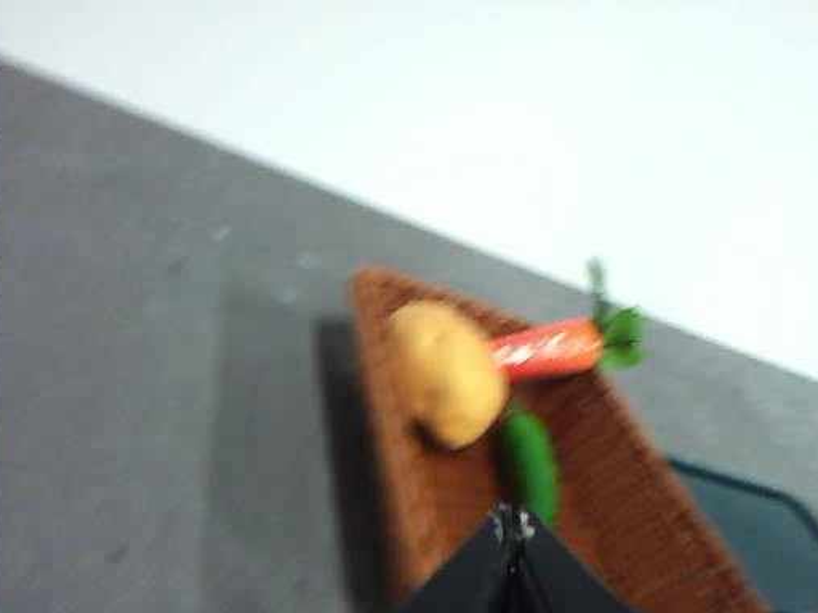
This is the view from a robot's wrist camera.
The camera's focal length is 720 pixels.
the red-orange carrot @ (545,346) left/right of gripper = right
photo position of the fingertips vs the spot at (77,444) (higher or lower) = lower
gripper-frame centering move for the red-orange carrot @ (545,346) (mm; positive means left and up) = (-22, -78)
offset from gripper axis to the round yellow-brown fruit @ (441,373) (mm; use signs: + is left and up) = (40, -65)
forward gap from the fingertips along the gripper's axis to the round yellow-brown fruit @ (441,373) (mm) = 268
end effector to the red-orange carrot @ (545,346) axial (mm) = 363
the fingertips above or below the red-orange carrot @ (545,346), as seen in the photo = below
